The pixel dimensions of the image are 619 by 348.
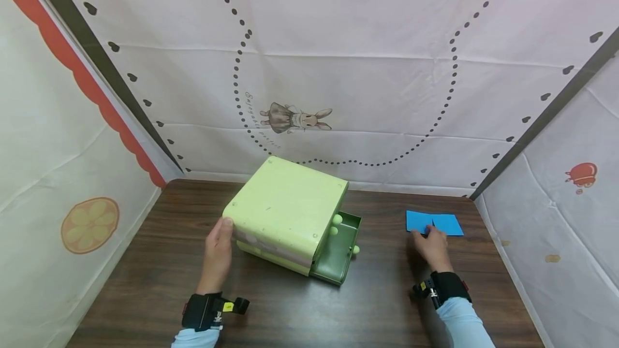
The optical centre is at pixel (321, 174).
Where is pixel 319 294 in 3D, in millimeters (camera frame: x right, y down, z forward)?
(-5, 316, 556)

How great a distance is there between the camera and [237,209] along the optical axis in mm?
444

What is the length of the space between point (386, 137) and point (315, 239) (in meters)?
0.364

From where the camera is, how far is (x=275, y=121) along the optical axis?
57.8 cm

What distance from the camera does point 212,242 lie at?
1.440ft

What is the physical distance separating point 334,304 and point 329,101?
51.6cm

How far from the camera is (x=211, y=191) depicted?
0.754 metres

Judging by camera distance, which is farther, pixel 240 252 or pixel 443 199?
pixel 443 199

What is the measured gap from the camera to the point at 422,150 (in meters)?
0.647

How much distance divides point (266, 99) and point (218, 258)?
1.244 feet

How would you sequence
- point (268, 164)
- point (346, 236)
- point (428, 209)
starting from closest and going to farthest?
point (268, 164) < point (346, 236) < point (428, 209)

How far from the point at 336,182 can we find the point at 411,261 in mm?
332

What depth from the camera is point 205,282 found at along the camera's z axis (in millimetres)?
421

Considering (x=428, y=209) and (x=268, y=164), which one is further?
(x=428, y=209)

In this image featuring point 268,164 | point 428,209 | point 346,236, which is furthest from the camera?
point 428,209

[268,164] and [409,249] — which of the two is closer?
[268,164]

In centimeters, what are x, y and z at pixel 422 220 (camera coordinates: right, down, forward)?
(29.7, 15.2, 69.5)

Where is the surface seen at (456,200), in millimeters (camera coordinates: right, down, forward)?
(437, 96, 765)

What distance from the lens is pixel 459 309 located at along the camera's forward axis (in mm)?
440

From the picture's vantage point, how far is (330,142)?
2.095 feet

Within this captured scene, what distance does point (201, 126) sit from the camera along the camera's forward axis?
59.8 cm

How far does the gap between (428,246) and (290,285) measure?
1.128ft

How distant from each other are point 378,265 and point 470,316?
0.220 metres
